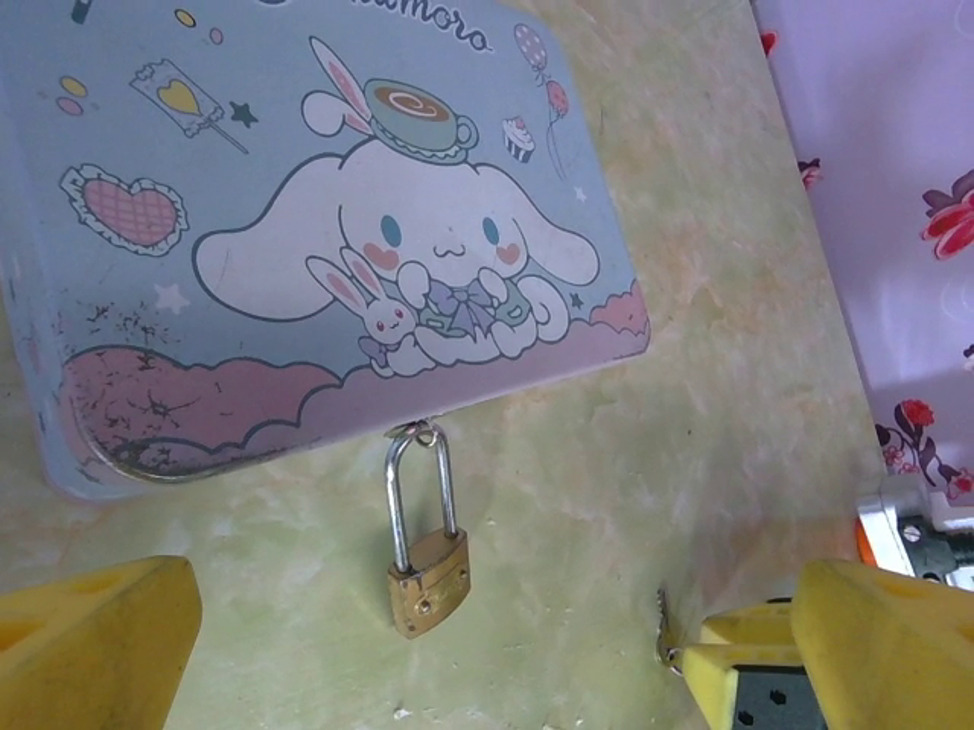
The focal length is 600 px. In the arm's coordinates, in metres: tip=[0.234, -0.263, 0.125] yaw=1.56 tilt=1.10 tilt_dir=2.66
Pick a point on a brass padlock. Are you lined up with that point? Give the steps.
Brass padlock: at (426, 575)
Where the gripper would land if lowered straight down: (239, 577)
Offset right in the picture ≈ 0.051 m
Offset up in the picture ≈ 0.003 m
Picture right, in the arm's axes = (cos(yaw), sin(yaw)) = (cos(1.56), sin(1.56)) = (0.011, 1.000)
Picture up, in the arm's axes = (-sin(yaw), cos(yaw)) = (-1.000, 0.011)
Move = offset right · picture right + offset up · picture up = 0.051 · (0.011, 1.000) + 0.003 · (-1.000, 0.011) = (-0.002, 0.051) m
Target = tip + move = (0.234, -0.263) + (-0.002, 0.051) = (0.232, -0.212) m
Distance to move = √((-0.002)² + 0.051²) = 0.051 m
Lined up (within 0.02 m)? 0.051 ≥ 0.02, so no
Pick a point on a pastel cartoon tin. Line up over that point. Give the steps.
Pastel cartoon tin: at (305, 228)
Where the gripper would land if lowered straight down: (239, 577)
Offset right in the picture ≈ -0.026 m (measured parallel to the ground, though from here the point appears right of the landing spot)
Offset up in the picture ≈ 0.068 m
Picture right, in the arm's axes = (cos(yaw), sin(yaw)) = (cos(1.56), sin(1.56)) = (0.011, 1.000)
Picture up, in the arm's axes = (-sin(yaw), cos(yaw)) = (-1.000, 0.011)
Move = offset right · picture right + offset up · picture up = -0.026 · (0.011, 1.000) + 0.068 · (-1.000, 0.011) = (-0.068, -0.025) m
Target = tip + move = (0.234, -0.263) + (-0.068, -0.025) = (0.166, -0.288) m
Distance to move = √((-0.068)² + (-0.025)²) = 0.072 m
Already lined up (within 0.02 m)? 0.072 ≥ 0.02, so no
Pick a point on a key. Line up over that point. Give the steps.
Key: at (665, 621)
Where the gripper would land if lowered straight down: (239, 577)
Offset right in the picture ≈ 0.211 m
Offset up in the picture ≈ -0.009 m
Picture right, in the arm's axes = (cos(yaw), sin(yaw)) = (cos(1.56), sin(1.56)) = (0.011, 1.000)
Picture up, in the arm's axes = (-sin(yaw), cos(yaw)) = (-1.000, 0.011)
Move = offset right · picture right + offset up · picture up = 0.211 · (0.011, 1.000) + (-0.009) · (-1.000, 0.011) = (0.011, 0.211) m
Target = tip + move = (0.234, -0.263) + (0.011, 0.211) = (0.245, -0.052) m
Distance to move = √(0.011² + 0.211²) = 0.211 m
Already lined up (within 0.02 m)? 0.211 ≥ 0.02, so no
